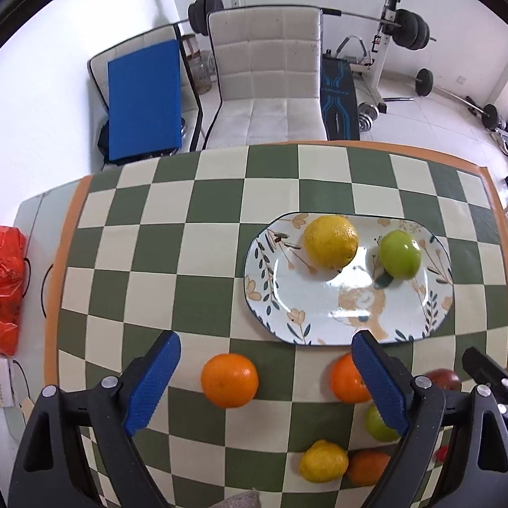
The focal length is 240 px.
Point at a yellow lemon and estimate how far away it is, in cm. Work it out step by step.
Location: (331, 240)
Edges: (315, 220), (348, 263)
Size in pixels = √((348 - 315)² + (263 - 220)²) = 54 px
True size ≈ 5.8 cm
Distance from the camera = focal length × true size / size in pixels = 240 × 5.8 / 54 = 25.8 cm
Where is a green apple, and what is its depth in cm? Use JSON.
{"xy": [398, 249], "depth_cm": 24.2}
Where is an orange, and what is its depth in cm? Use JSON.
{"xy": [229, 380], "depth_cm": 22.2}
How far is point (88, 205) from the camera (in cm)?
35.5
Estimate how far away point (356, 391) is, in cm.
21.2
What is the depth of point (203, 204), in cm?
33.2
